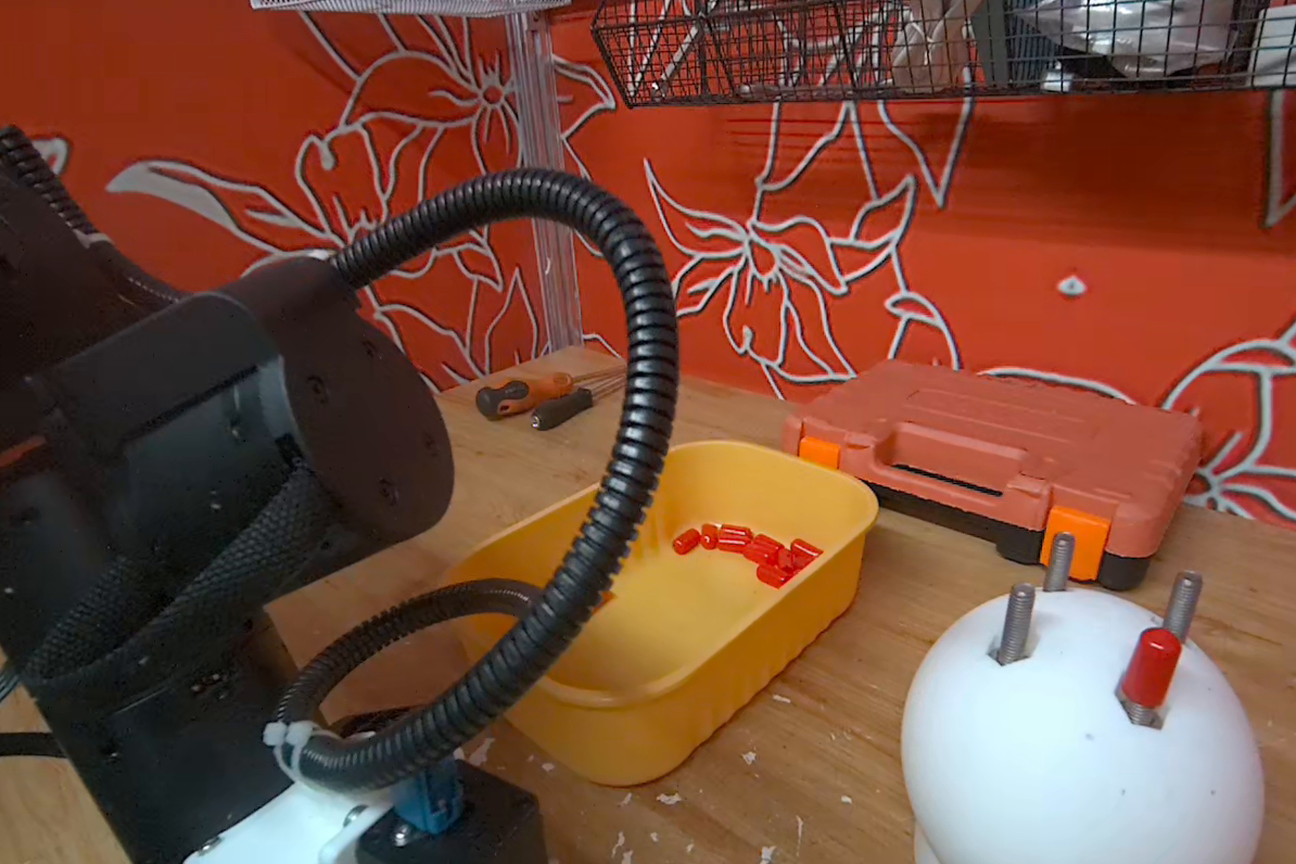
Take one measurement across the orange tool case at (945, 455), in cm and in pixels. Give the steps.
True size ~ 26.7 cm
Edge pixels: (787, 421), (1177, 507)
Size in the image = sqrt((1177 - 787)**2 + (507 - 421)**2) = 399 px
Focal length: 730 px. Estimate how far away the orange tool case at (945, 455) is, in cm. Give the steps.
Depth = focal length * true size / size in the image = 730 * 26.7 / 399 = 48.8 cm
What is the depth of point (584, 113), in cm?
87.5
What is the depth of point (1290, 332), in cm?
52.0
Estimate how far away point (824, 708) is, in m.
0.391
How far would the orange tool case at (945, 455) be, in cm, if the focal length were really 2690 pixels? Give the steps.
Depth = focal length * true size / size in the image = 2690 * 26.7 / 399 = 180.0 cm
